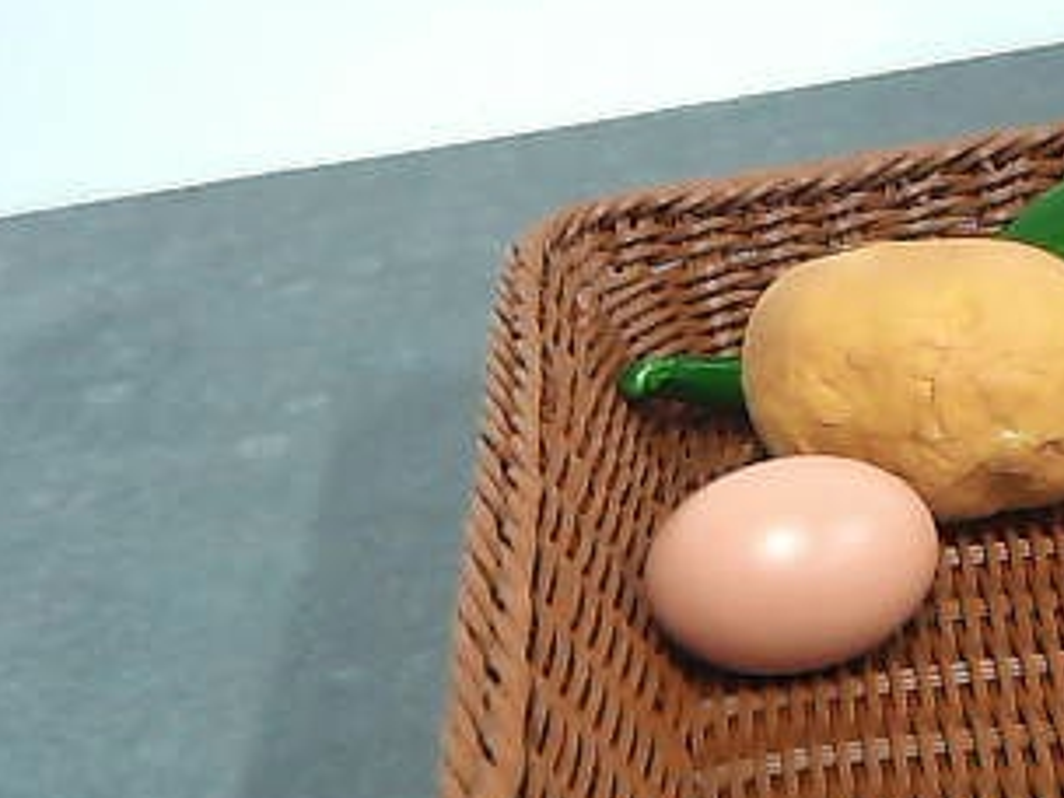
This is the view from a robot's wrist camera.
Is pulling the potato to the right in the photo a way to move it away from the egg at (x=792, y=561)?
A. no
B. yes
B. yes
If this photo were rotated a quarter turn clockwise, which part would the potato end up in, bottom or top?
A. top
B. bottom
B. bottom
